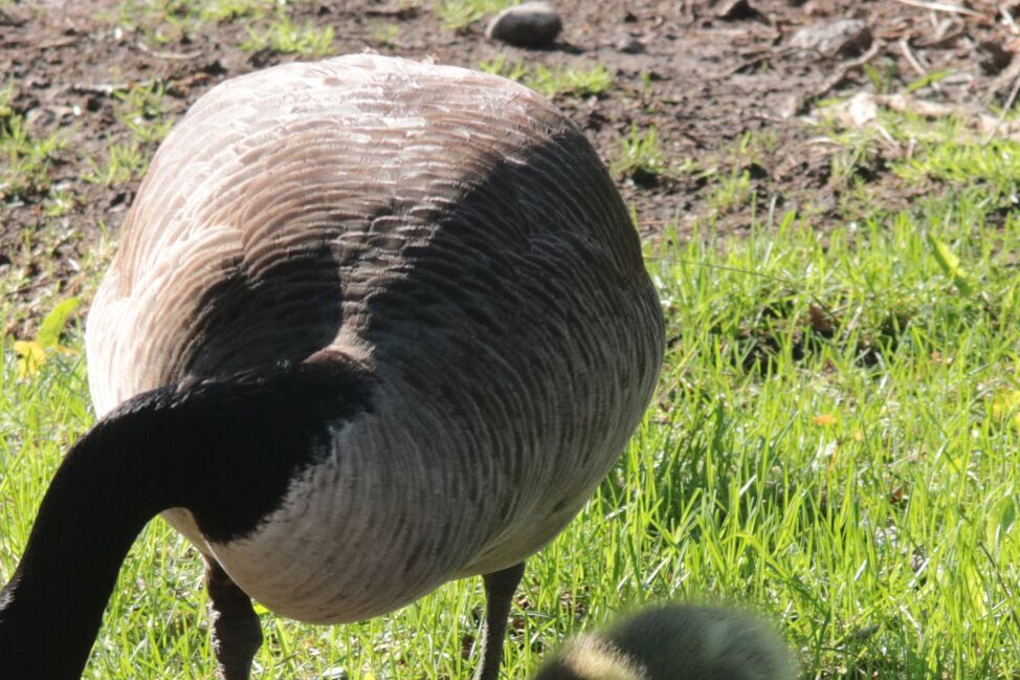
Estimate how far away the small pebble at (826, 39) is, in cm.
1546.1
